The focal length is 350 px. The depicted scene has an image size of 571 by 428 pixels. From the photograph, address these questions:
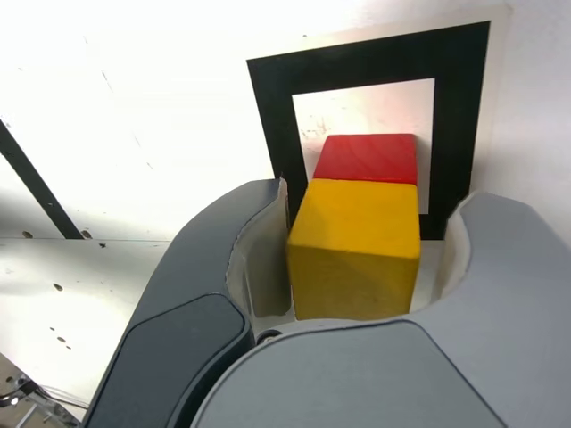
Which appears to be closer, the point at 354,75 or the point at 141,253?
the point at 354,75

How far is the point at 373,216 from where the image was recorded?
117mm

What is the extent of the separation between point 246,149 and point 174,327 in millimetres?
129

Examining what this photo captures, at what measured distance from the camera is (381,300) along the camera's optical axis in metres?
0.114

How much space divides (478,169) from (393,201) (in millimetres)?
67

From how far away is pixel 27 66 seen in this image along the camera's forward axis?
0.615ft

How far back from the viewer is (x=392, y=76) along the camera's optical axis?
14.6 cm

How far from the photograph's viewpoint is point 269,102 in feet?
0.546

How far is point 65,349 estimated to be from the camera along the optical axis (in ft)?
1.381

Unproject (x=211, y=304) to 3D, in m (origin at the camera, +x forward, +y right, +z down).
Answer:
(0.074, -0.015, 0.019)

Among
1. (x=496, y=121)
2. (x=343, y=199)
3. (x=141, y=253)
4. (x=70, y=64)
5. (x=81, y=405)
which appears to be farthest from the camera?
(x=81, y=405)

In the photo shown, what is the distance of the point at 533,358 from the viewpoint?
0.055 meters

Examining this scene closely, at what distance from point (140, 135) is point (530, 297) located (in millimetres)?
193

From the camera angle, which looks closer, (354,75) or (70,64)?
(354,75)

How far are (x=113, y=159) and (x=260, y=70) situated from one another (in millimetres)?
113

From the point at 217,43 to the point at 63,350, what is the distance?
1.431 ft

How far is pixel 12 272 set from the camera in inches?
13.16

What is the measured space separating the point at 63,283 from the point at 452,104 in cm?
34.7

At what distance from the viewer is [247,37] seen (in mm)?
151

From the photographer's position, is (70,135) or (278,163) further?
(70,135)

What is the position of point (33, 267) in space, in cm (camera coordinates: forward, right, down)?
(31.8, -23.0, 4.9)

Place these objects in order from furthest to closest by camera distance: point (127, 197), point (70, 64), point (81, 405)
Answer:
point (81, 405), point (127, 197), point (70, 64)

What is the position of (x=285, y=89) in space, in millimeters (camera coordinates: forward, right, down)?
(161, 1, -58)
